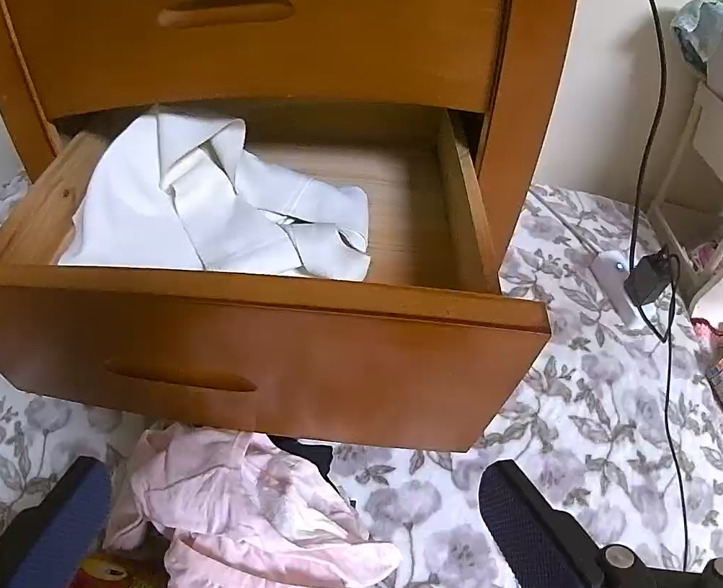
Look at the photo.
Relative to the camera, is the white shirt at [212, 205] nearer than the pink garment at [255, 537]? no
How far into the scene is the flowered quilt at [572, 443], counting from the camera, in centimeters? Looks like 42.2 cm.
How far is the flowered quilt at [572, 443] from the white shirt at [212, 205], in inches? roughly 16.9 in
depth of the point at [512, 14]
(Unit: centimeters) 23.7 cm, roughly.
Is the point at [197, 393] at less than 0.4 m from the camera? yes
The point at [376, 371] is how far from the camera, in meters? The point at [376, 371] sits about 0.217 m away.
